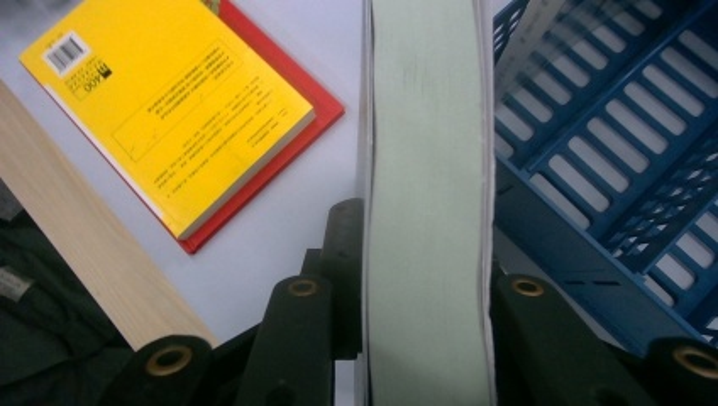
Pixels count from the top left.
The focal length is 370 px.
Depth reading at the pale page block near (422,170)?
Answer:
2.7 inches
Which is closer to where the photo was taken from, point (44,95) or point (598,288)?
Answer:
point (598,288)
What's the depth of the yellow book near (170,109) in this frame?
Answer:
11.6 inches
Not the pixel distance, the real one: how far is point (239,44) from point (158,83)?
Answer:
2.9 inches
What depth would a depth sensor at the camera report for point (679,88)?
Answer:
12.1 inches
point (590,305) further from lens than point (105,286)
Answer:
no
